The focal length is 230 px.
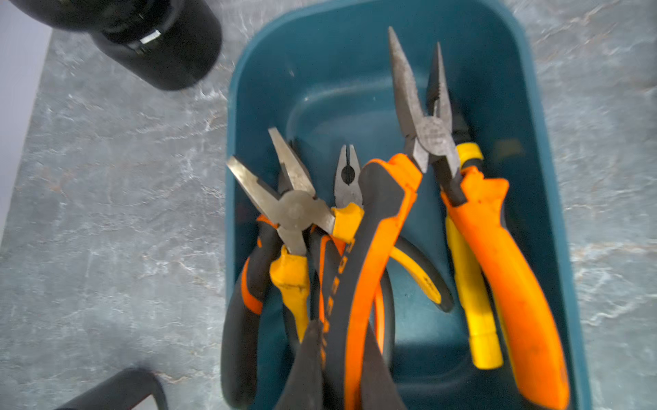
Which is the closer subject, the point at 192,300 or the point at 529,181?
the point at 529,181

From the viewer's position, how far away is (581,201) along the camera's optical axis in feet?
0.533

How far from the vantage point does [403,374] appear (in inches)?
6.50

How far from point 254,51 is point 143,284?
0.691 ft

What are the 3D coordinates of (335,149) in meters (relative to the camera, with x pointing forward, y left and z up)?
(0.190, -0.003, 0.041)

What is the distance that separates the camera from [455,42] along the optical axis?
0.145 m

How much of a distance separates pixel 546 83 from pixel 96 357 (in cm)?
43.5

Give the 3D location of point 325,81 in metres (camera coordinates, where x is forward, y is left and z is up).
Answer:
(0.187, 0.005, 0.091)

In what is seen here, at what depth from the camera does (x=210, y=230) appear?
204mm

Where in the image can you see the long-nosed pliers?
[430, 137]

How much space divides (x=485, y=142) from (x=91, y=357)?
363mm

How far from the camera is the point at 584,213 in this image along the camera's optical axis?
0.161m

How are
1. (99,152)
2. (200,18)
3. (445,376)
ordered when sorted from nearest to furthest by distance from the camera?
(445,376), (200,18), (99,152)

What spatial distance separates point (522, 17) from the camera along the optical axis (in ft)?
0.599

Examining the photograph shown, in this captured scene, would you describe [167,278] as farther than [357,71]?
Yes

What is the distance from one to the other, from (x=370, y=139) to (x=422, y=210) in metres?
0.066

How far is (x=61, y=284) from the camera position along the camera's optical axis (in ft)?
0.734

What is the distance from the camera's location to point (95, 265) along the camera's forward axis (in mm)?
220
